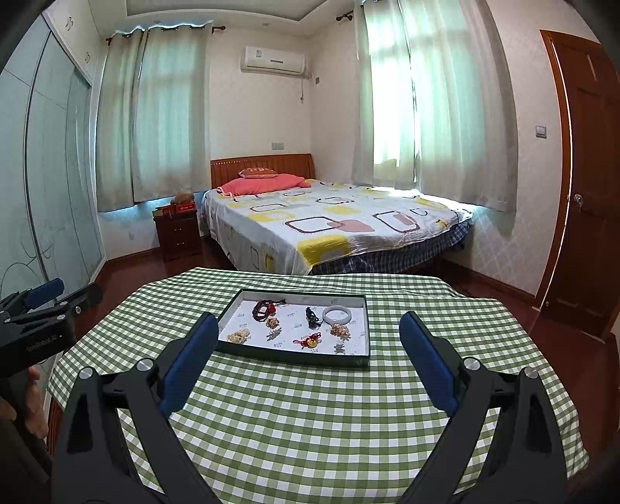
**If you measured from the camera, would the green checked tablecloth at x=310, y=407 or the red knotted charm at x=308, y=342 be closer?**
the green checked tablecloth

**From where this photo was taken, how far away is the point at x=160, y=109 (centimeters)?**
184.8cm

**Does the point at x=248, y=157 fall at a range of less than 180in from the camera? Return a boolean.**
true

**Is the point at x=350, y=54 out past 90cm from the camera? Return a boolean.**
true

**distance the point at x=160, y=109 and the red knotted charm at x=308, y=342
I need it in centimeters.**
269.5cm

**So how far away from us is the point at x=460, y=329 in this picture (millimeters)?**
462mm

